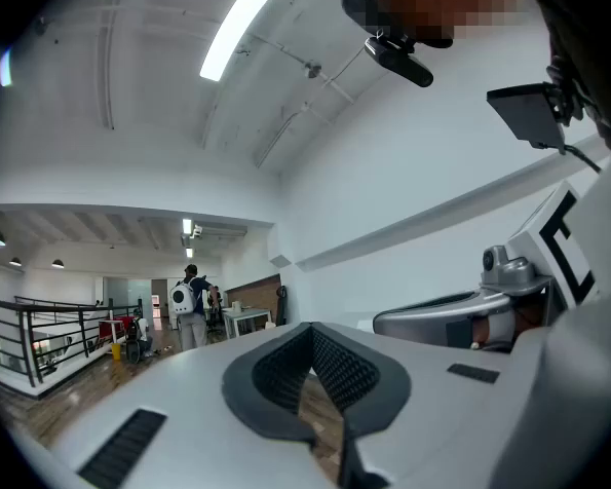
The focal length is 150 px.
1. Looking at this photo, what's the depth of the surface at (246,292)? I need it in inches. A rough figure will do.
~171 in
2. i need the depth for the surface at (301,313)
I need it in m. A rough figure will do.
~1.98 m
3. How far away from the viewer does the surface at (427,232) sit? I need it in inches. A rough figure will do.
~40 in
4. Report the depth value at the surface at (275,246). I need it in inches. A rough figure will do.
~89 in
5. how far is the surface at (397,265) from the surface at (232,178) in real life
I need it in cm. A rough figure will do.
~236 cm
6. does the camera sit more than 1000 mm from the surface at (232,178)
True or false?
true
